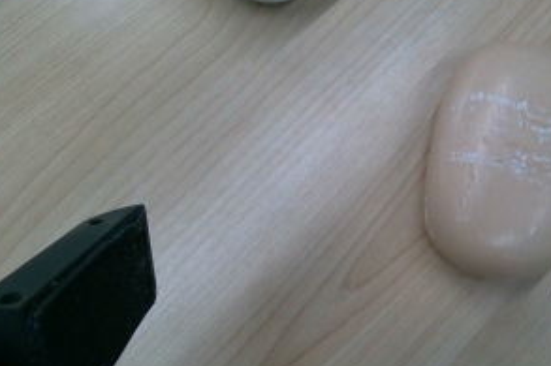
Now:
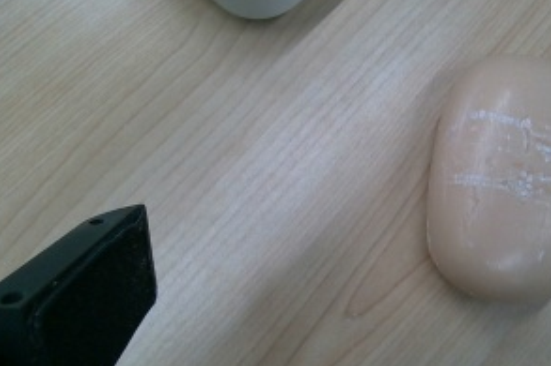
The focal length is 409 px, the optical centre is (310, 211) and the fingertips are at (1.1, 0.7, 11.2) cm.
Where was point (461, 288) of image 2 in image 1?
[457, 263]
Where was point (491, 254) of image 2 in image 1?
[486, 228]
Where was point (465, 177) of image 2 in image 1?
[462, 155]
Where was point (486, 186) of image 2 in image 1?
[483, 164]
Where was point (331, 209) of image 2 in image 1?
[334, 185]
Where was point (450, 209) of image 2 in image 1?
[447, 184]
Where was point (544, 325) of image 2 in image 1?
[535, 303]
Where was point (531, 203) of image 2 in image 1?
[524, 181]
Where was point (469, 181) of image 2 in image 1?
[466, 158]
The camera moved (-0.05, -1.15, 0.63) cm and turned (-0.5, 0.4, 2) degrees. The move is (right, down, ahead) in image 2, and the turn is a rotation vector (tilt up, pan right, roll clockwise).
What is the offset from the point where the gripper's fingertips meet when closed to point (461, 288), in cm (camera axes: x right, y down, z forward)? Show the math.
In image 1: (457, 263)
Lens distortion: small
Corrected for the turn = (457, 263) rotated by (0.5, -0.4, -2) degrees = (455, 254)
Parallax in y = 254 - 288 = -34 px
Pixels from centre = 254 - 211 = 43 px
Depth = (focal length × move down - pixels from centre × move ahead) / parallax = (409 × (-1.15) - 43 × 0.63) / (-34) = (-470.35 - 27.09) / (-34) = -497.44 / (-34) = 14.6 cm
Right of the camera = (x - centre x) × depth / focal length = (461 - 310) × 14.6 / 409 = 5.4 cm
Down from the camera = (y - centre y) × depth / focal length = (288 - 211) × 14.6 / 409 = 2.7 cm
Offset = (right, down, depth) - fingertips = (5.4, 2.7, 14.6) - (1.1, 0.7, 11.2) = (4.3, 2.0, 3.4) cm
Between the fingers? no
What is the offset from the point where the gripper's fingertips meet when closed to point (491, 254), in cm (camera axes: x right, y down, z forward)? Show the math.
In image 1: (486, 228)
Lens distortion: small
Corrected for the turn = (486, 228) rotated by (0.5, -0.4, -2) degrees = (483, 218)
Parallax in y = 218 - 254 = -36 px
Pixels from centre = 218 - 211 = 7 px
Depth = (focal length × move down - pixels from centre × move ahead) / parallax = (409 × (-1.15) - 7 × 0.63) / (-36) = (-470.35 - 4.41) / (-36) = -474.76 / (-36) = 13.2 cm
Right of the camera = (x - centre x) × depth / focal length = (491 - 310) × 13.2 / 409 = 5.8 cm
Down from the camera = (y - centre y) × depth / focal length = (254 - 211) × 13.2 / 409 = 1.4 cm
Offset = (right, down, depth) - fingertips = (5.8, 1.4, 13.2) - (1.1, 0.7, 11.2) = (4.7, 0.7, 2.0) cm
Between the fingers? no
